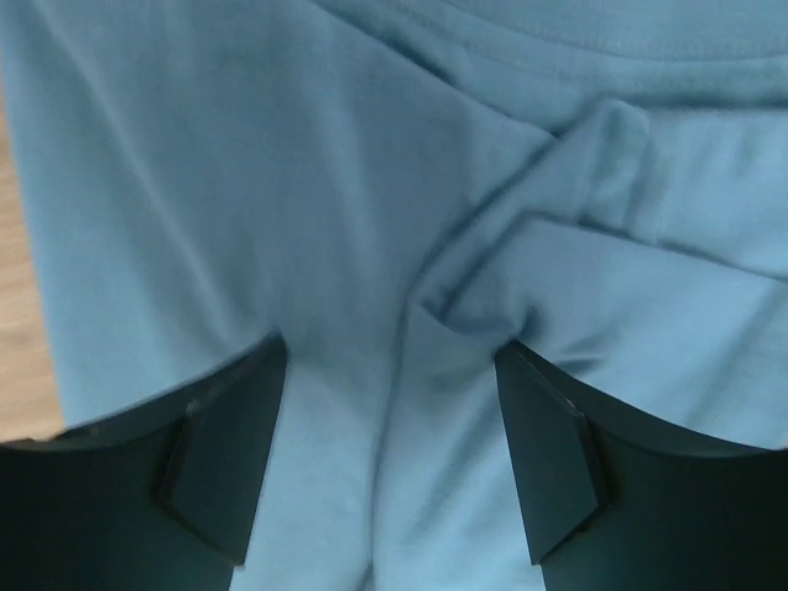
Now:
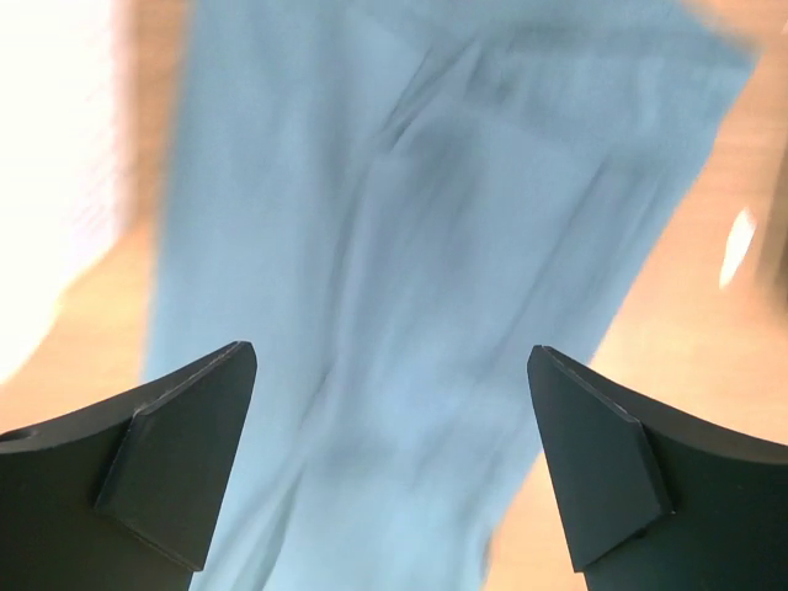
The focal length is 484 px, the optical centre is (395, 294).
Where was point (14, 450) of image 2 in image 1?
on the gripper
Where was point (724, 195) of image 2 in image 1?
out of view
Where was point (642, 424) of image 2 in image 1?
on the gripper
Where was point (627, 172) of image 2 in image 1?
out of view
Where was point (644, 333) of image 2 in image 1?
out of view
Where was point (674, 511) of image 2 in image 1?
on the gripper
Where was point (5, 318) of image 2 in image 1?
out of view
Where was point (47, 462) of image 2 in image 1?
on the gripper
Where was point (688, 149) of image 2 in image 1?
out of view
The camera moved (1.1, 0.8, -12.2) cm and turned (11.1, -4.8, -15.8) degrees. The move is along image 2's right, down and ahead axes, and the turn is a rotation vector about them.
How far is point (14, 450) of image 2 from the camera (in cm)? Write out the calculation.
Match in image 1: it moves with the camera, so can't triangulate
Depth ≈ 6.1 cm
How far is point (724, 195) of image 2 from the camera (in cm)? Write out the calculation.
Match in image 1: out of view, so can't triangulate
Depth ≈ 23.0 cm
